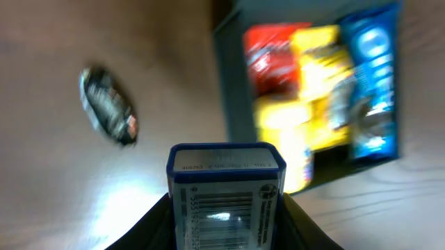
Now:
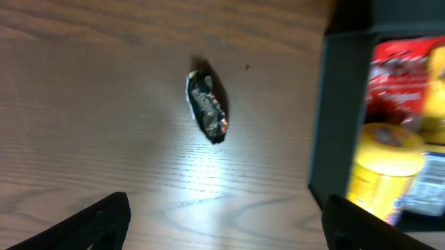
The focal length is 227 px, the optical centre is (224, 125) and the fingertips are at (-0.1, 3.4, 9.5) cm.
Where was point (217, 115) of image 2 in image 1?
[122, 113]
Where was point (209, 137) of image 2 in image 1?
[117, 138]
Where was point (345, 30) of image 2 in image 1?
[222, 19]
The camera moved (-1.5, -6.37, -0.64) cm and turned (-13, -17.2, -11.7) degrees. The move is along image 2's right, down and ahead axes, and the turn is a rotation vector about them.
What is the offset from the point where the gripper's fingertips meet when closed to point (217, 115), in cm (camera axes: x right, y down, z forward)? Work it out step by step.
Match in image 1: (122, 113)
Lens distortion: small
Corrected for the turn = (122, 113) rotated by (13, 17.2, 11.7) degrees = (203, 50)
Parallax in y = 50 - 115 = -65 px
Pixels from centre = 50 - 125 = -75 px
Depth = (focal length × move down - pixels from centre × move ahead) / parallax = (227 × (-6.37) - (-75) × (-0.64)) / (-65) = (-1445.99 - 48) / (-65) = -1493.99 / (-65) = 23.0 cm
Right of the camera = (x - centre x) × depth / focal length = (217 - 224) × 23.0 / 227 = -0.7 cm
Down from the camera = (y - centre y) × depth / focal length = (115 - 125) × 23.0 / 227 = -1.0 cm
Offset = (right, down, depth) - fingertips = (-0.7, -1.0, 23.0) - (-0.1, 3.4, 9.5) = (-0.6, -4.4, 13.5) cm
Between the fingers? no
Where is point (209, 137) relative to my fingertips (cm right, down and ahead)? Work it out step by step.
Match in image 1: (117, 138)
Lens distortion: small
Corrected for the turn = (117, 138) rotated by (13, 17.2, 11.7) degrees = (195, 73)
Parallax in y = 73 - 137 = -64 px
Pixels from centre = 73 - 125 = -52 px
Depth = (focal length × move down - pixels from centre × move ahead) / parallax = (227 × (-6.37) - (-52) × (-0.64)) / (-64) = (-1445.99 - 33.28) / (-64) = -1479.27 / (-64) = 23.1 cm
Right of the camera = (x - centre x) × depth / focal length = (209 - 224) × 23.1 / 227 = -1.5 cm
Down from the camera = (y - centre y) × depth / focal length = (137 - 125) × 23.1 / 227 = 1.2 cm
Offset = (right, down, depth) - fingertips = (-1.5, 1.2, 23.1) - (-0.1, 3.4, 9.5) = (-1.4, -2.2, 13.6) cm
Between the fingers? no
